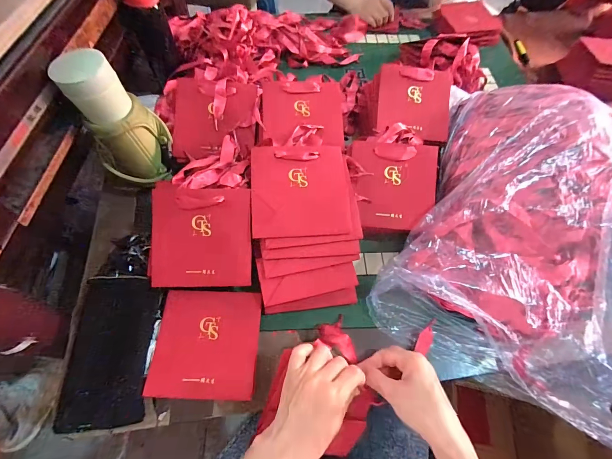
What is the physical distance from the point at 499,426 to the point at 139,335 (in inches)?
35.63

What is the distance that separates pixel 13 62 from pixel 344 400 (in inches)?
20.23

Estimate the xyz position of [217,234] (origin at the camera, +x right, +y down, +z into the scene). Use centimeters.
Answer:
(-12.8, 0.7, 42.4)

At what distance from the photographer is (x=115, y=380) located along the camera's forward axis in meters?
0.392

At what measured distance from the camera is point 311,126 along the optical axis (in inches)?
19.73

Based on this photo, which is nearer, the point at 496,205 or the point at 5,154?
the point at 5,154

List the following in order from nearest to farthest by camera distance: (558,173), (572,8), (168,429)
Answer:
(558,173) < (168,429) < (572,8)

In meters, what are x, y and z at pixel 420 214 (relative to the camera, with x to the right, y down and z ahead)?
(0.183, -0.024, 0.469)

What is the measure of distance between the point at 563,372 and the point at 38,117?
2.498ft

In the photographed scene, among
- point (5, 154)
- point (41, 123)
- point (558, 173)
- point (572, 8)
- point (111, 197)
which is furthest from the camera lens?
point (572, 8)

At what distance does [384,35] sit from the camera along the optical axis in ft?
2.619

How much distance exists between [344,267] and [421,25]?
807mm

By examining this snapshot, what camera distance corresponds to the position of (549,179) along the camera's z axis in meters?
0.416

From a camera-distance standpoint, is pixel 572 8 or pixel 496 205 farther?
pixel 572 8

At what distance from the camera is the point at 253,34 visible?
673 millimetres

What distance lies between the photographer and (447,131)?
1.824ft

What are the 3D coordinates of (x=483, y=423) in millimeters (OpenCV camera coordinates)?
(490, 537, 809)

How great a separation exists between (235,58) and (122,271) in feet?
1.639

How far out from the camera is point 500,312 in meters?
0.422

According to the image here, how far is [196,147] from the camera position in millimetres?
508

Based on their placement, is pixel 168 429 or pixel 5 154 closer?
pixel 5 154

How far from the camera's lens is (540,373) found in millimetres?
422

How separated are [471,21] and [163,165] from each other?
2.842ft
